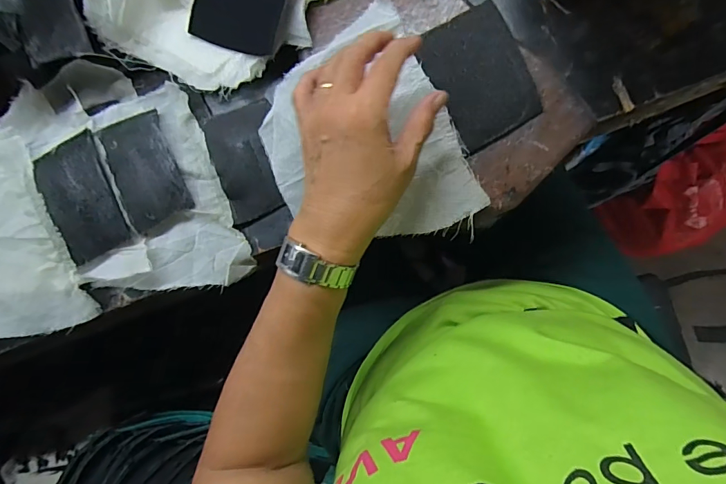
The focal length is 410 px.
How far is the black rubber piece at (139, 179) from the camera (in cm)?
38.2
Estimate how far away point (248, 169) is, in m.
0.376
